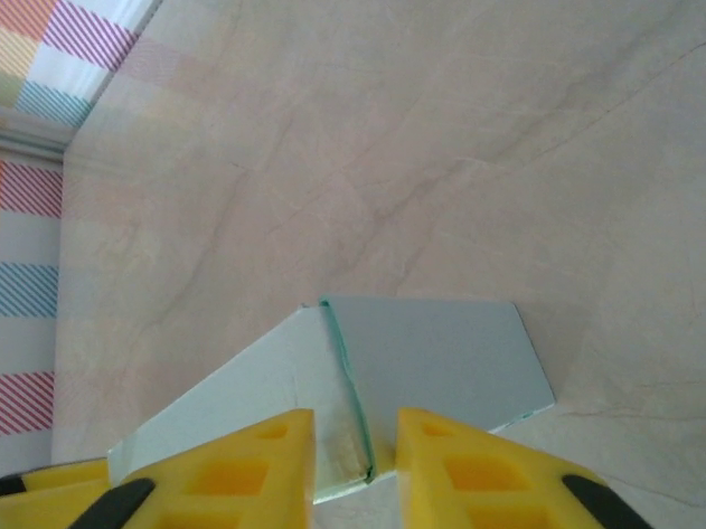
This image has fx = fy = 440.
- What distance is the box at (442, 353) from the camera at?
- 12.6 cm
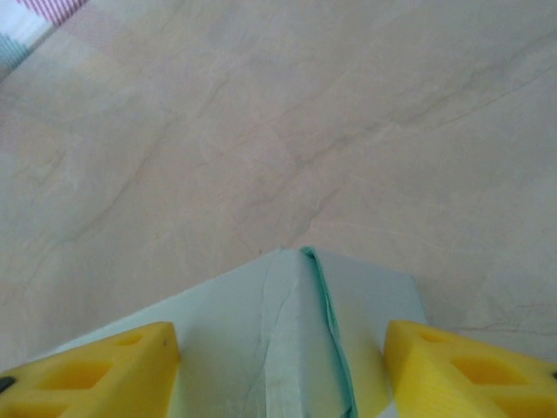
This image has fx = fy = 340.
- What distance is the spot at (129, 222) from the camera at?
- 30.3 cm
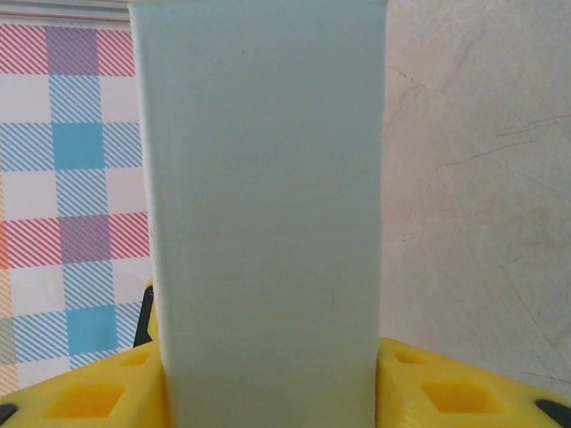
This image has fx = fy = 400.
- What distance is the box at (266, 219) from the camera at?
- 7.8 cm
